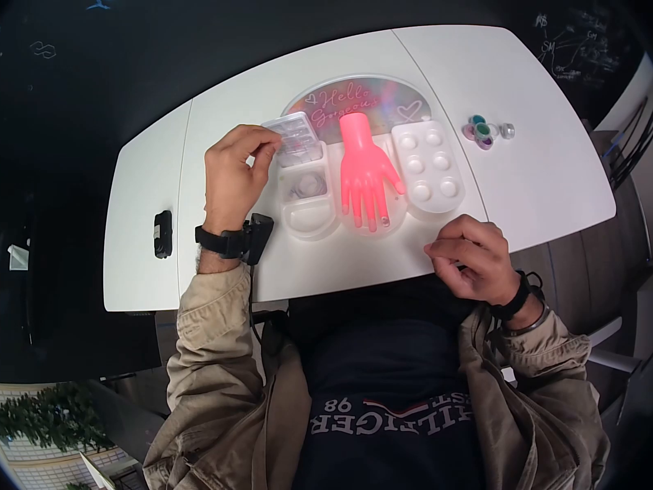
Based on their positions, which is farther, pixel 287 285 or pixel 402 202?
pixel 287 285

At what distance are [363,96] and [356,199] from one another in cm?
14.5

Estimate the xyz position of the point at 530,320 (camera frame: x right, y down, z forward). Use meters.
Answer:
(0.267, 0.099, 0.234)

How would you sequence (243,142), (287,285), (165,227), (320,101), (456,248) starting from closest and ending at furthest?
(456,248) < (243,142) < (320,101) < (287,285) < (165,227)

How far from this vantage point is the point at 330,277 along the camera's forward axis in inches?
15.62

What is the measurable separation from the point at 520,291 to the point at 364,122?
31.8cm

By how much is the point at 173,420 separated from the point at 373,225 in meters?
0.36

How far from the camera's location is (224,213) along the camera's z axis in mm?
279

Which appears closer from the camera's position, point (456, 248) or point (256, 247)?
point (456, 248)

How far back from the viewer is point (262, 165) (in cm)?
29.7

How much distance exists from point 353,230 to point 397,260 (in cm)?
8.4

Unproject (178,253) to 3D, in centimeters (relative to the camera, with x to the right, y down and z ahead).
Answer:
(-32.5, 2.0, 48.4)

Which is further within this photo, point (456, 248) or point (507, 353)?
point (507, 353)

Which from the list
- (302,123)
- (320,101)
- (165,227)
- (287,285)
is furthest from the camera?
(165,227)

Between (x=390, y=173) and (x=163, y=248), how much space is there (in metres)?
0.49

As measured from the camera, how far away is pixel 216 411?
9.04 inches

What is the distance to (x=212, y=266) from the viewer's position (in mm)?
293

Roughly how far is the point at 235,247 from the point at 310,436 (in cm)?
23.9

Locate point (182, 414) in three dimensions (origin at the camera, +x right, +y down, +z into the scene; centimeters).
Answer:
(-16.4, 20.1, 20.7)

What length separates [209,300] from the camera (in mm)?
293

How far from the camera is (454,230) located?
240 millimetres

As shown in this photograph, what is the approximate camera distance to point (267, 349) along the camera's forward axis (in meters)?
0.47

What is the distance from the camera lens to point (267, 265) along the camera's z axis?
1.372 ft
